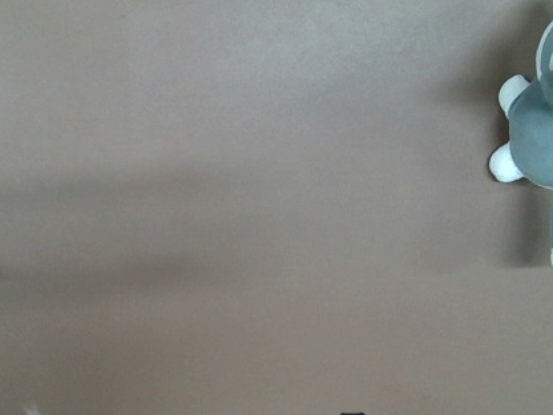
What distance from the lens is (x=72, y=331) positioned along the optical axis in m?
0.608

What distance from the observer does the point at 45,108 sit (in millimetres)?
553

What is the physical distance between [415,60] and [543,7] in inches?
5.34

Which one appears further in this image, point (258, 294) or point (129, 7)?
point (258, 294)

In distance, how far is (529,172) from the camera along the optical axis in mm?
546

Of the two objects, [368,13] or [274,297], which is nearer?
[368,13]

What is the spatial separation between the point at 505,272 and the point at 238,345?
0.327 metres

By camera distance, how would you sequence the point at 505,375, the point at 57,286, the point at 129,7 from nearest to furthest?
the point at 129,7 → the point at 57,286 → the point at 505,375

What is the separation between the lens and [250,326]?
2.037 ft

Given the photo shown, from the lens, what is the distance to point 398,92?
0.575 metres

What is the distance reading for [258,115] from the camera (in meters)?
0.570

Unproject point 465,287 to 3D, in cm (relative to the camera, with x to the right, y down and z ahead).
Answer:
(22.2, 9.6, 62.6)

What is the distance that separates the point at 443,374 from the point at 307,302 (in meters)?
0.195

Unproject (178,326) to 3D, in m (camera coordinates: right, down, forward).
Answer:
(-0.120, 0.146, 0.615)

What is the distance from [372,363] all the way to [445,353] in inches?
3.52

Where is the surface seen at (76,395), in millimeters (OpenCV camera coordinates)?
(-257, 242, 626)

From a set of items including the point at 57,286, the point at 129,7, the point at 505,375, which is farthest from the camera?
the point at 505,375

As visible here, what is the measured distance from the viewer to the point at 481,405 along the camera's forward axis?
66.0cm

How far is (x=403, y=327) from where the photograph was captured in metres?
0.633

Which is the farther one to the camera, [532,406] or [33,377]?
[532,406]

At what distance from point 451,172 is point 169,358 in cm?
39.8

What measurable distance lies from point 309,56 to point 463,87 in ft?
0.552

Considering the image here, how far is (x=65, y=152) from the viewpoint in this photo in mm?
564
